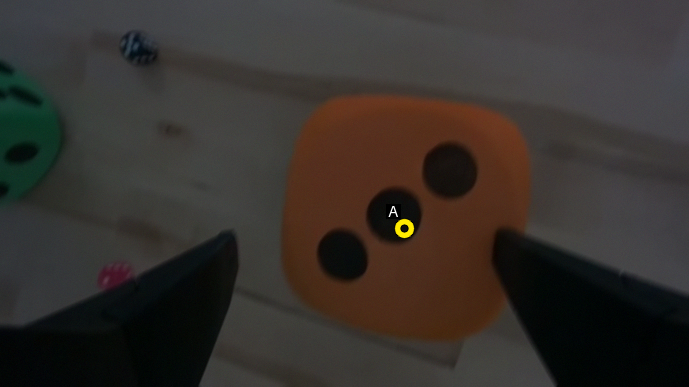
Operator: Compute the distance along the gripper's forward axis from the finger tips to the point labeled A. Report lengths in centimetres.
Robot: Roughly 0.6 centimeters.
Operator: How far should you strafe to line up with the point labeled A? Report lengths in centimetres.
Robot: Right by 0.9 centimeters.
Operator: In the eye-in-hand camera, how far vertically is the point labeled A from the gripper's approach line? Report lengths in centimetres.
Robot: Up by 0.5 centimeters.
